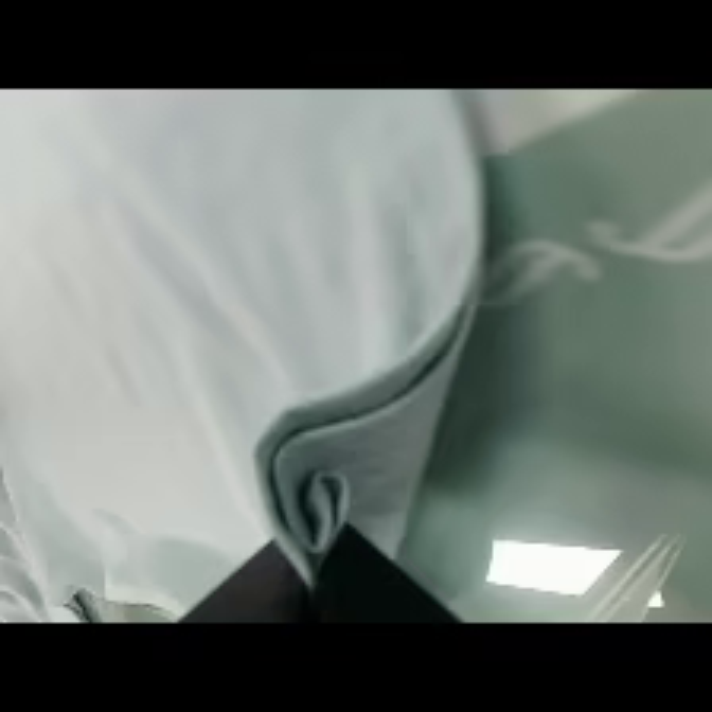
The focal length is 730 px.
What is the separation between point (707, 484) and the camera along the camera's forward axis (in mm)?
138

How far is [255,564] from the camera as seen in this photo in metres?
0.159

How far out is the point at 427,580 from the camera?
0.703 feet

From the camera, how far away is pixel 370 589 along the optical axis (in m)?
0.145
